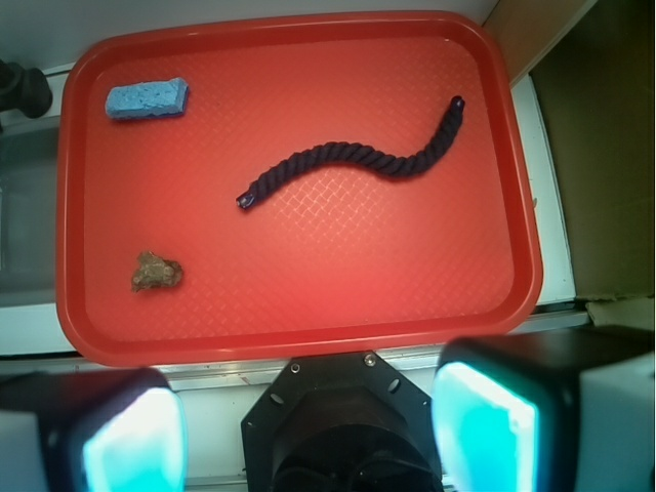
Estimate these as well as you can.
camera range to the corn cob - not in this picture
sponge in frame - yes
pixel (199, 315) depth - 28.0 centimetres
